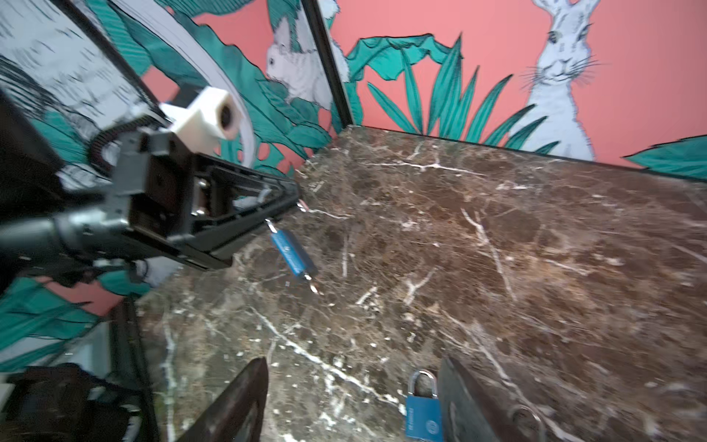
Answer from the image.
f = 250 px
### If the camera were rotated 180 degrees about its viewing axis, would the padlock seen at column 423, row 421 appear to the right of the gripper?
no

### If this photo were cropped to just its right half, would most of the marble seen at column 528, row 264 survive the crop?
yes

